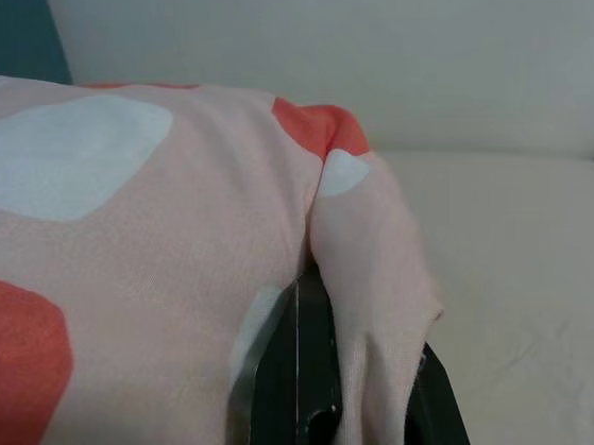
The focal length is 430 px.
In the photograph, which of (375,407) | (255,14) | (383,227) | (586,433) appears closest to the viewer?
(375,407)

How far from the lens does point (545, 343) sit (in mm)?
438

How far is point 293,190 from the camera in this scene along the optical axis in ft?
0.363

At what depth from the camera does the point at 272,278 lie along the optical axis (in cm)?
9.3

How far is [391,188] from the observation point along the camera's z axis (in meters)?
0.111

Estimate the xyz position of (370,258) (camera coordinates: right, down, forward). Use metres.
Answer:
(0.015, 0.007, 0.085)

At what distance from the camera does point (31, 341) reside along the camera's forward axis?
63mm

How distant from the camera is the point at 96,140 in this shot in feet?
0.316

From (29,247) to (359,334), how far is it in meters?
0.056

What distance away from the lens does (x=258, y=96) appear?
5.62 inches

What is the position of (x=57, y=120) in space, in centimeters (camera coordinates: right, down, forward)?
(-5.6, -2.4, 10.0)

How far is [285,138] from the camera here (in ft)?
0.408

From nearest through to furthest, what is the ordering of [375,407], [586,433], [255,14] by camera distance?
1. [375,407]
2. [586,433]
3. [255,14]

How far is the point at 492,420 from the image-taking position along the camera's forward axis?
36.8cm

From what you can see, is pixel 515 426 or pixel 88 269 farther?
pixel 515 426

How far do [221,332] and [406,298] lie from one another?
3.5 cm

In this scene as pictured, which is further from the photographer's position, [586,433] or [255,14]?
[255,14]

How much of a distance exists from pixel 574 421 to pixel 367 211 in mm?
393

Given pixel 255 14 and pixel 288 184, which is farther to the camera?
pixel 255 14

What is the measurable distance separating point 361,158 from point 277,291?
0.049 meters

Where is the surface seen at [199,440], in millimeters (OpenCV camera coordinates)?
(-16, 35, 68)
